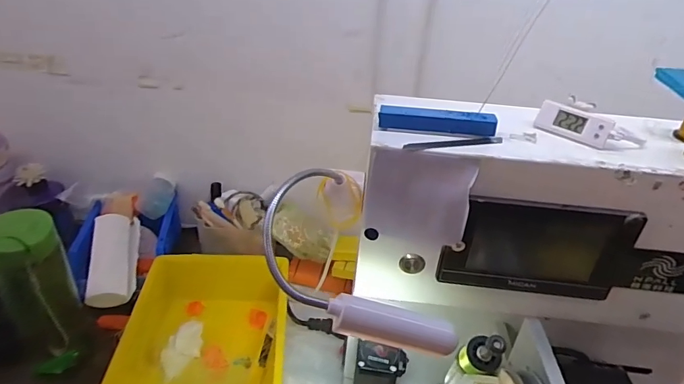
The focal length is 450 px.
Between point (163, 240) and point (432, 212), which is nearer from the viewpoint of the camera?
point (432, 212)

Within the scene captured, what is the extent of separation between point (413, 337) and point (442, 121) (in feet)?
0.51

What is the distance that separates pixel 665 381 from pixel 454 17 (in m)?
0.46

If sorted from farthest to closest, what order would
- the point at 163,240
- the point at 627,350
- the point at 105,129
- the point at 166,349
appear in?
the point at 105,129
the point at 163,240
the point at 166,349
the point at 627,350

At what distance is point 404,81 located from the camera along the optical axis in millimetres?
596

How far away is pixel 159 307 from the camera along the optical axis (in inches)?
22.75

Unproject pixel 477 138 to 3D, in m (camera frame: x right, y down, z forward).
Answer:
(0.101, -0.040, 0.340)

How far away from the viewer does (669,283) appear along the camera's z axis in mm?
364

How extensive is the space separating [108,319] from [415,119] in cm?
49.3

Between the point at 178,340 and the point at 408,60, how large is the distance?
1.499 ft

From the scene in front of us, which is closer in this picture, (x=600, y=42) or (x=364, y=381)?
(x=364, y=381)

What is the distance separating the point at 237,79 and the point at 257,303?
12.33 inches

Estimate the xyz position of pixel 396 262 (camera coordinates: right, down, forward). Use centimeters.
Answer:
(4.6, 5.9, 38.2)

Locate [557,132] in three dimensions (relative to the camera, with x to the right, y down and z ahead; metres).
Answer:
(0.166, -0.046, 0.353)

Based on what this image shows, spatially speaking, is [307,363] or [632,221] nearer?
[632,221]

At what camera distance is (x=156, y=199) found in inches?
28.43

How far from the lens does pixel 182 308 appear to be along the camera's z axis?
0.61 meters

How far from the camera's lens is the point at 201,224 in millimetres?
648

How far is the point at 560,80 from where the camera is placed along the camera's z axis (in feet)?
1.98

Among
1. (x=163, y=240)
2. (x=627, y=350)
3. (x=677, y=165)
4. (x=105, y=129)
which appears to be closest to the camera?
(x=677, y=165)

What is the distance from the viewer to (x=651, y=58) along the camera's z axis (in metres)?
0.57

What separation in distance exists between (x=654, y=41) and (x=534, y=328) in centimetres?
41.9

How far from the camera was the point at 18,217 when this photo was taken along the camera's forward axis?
0.46 metres
